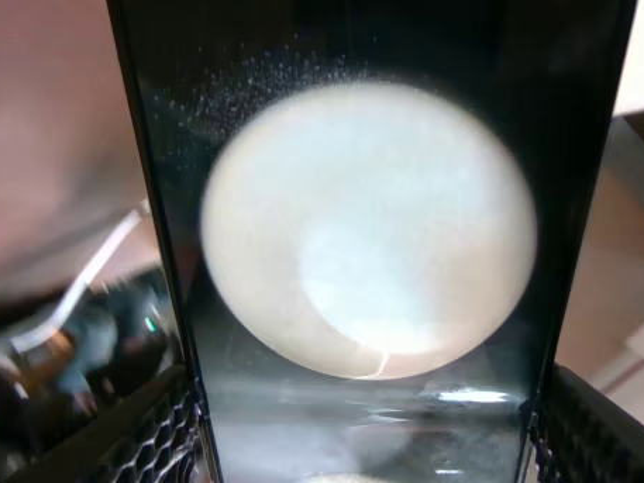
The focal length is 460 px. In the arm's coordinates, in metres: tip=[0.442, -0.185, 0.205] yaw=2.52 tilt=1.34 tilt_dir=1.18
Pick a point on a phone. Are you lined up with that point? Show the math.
Phone: pixel (368, 245)
Where the gripper would land if lowered vertically: (366, 392)
Error right in the picture ≈ 0.024 m
Error up in the picture ≈ 0.013 m
Picture right, in the arm's axes = (cos(yaw), sin(yaw)) = (cos(2.52), sin(2.52)) = (-0.813, 0.582)
Picture up, in the arm's axes = (-sin(yaw), cos(yaw)) = (-0.582, -0.813)
Move = error right · picture right + error up · picture up = 0.024 · (-0.813, 0.582) + 0.013 · (-0.582, -0.813) = (-0.027, 0.003) m
New position = tip + move = (0.442, -0.185) + (-0.027, 0.003) = (0.415, -0.182) m
Length of the move = √((-0.027)² + 0.003²) = 0.027 m
Lined up (within 0.02 m)? 0.027 ≥ 0.02, so no
